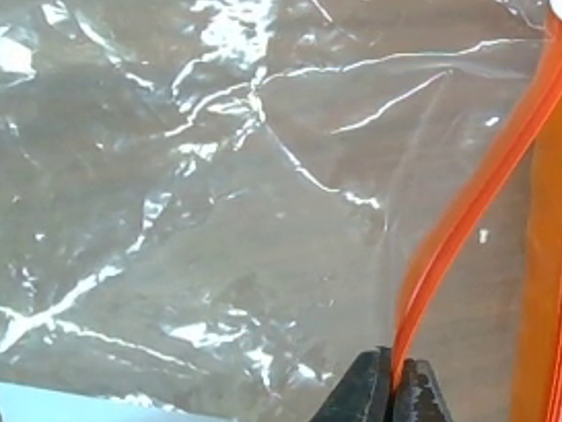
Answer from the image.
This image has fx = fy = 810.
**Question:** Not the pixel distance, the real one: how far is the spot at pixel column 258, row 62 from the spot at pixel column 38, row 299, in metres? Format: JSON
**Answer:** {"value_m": 0.113}

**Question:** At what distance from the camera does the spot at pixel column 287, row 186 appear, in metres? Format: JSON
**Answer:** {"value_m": 0.303}

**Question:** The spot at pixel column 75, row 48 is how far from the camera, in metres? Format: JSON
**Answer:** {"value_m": 0.291}

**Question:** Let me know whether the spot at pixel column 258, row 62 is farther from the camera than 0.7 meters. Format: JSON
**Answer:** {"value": false}

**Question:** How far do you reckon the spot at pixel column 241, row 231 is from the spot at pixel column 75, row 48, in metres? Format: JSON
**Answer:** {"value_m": 0.083}

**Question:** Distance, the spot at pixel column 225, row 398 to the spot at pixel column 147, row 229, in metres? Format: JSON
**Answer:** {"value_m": 0.065}

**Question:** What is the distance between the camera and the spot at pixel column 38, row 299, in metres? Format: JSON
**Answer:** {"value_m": 0.279}

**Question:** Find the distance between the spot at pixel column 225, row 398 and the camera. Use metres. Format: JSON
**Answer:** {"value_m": 0.289}

